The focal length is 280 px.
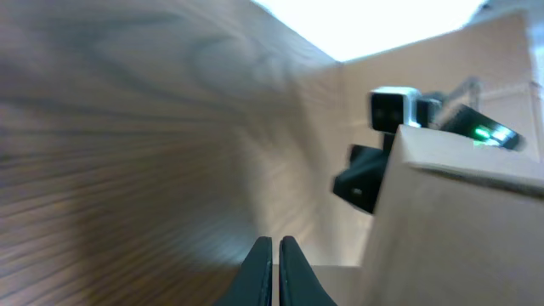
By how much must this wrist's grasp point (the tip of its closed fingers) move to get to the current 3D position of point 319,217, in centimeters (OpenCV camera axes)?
(8.4, 8.5, 41.7)

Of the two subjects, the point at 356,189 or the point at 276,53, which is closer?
the point at 356,189

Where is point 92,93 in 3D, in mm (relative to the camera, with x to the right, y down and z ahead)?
(-103, -34, 154)

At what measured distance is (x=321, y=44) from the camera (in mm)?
683

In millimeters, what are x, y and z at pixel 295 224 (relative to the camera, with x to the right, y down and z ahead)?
(30, 104, 402)

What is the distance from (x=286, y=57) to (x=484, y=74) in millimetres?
627

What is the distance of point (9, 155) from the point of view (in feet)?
0.385

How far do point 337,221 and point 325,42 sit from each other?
0.429 metres

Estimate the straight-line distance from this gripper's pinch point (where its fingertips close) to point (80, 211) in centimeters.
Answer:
10.8

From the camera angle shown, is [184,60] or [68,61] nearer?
[68,61]

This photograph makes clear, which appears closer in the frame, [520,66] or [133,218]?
[133,218]

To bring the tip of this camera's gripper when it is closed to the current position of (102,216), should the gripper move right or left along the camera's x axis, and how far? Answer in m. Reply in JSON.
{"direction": "left", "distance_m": 0.093}

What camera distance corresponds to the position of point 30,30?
13.1 centimetres

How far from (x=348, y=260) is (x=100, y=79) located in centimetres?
67.5

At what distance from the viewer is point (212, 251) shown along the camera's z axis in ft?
0.749

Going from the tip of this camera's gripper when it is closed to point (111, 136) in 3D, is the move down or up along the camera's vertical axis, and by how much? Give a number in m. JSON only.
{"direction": "up", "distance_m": 0.044}

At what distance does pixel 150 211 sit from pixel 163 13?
152 millimetres

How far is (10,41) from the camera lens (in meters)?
0.123

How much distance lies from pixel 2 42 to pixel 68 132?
45mm

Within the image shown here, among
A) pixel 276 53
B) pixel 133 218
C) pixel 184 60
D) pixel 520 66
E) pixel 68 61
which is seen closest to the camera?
pixel 68 61

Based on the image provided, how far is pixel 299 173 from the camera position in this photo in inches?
17.61

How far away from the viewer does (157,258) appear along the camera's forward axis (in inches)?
7.00

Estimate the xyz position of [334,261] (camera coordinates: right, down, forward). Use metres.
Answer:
(0.122, 0.221, 0.563)

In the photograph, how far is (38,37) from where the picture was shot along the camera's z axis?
133 mm

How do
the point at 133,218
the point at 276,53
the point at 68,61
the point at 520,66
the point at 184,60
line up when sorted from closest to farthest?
the point at 68,61 → the point at 133,218 → the point at 184,60 → the point at 276,53 → the point at 520,66

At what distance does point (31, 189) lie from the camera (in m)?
0.122

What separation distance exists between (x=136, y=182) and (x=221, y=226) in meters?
0.094
